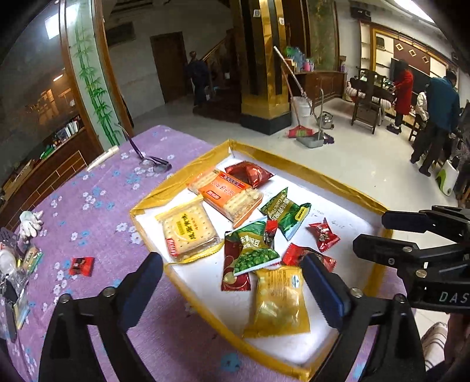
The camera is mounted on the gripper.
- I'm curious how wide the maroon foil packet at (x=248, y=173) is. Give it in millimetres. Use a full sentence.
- In reality, the maroon foil packet at (x=248, y=173) is 33 millimetres wide.
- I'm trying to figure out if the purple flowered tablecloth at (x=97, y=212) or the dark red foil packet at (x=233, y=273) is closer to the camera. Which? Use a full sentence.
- For the purple flowered tablecloth at (x=97, y=212) versus the dark red foil packet at (x=233, y=273), closer to the camera is the dark red foil packet.
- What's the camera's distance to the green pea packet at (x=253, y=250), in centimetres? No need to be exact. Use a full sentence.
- The green pea packet at (x=253, y=250) appears at a camera distance of 18 centimetres.
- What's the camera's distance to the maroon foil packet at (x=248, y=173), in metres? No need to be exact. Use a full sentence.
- From where the picture was taken, the maroon foil packet at (x=248, y=173) is about 0.28 metres away.
